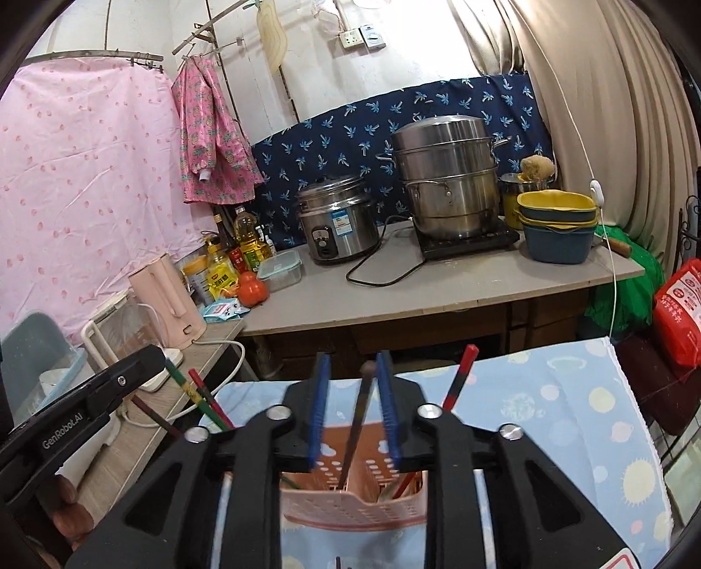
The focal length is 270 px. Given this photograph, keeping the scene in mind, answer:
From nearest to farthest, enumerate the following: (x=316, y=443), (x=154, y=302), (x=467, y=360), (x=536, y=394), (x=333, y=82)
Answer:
(x=316, y=443)
(x=467, y=360)
(x=536, y=394)
(x=154, y=302)
(x=333, y=82)

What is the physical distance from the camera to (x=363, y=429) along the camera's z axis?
211mm

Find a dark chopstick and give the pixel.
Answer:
[357,420]

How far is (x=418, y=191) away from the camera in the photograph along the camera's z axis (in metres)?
0.653

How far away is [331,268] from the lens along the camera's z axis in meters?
0.866

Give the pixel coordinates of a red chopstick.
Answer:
(458, 376)

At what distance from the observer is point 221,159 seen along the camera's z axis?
0.918 meters

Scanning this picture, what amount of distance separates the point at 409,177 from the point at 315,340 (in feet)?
1.724

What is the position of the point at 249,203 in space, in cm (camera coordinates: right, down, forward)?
(-46.9, -41.7, 113.4)

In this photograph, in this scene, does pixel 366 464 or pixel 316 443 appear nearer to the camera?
pixel 316 443

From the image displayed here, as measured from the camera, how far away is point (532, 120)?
650mm

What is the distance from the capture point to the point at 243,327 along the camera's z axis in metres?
0.676

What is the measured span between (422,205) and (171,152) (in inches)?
39.60

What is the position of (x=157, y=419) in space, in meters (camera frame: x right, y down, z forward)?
(-0.161, 0.103, 0.164)

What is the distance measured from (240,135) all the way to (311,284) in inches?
27.27

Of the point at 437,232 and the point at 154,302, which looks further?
the point at 437,232

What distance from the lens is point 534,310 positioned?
2.024 ft

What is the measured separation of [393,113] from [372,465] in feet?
3.384

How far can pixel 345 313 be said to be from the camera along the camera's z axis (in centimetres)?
60.4
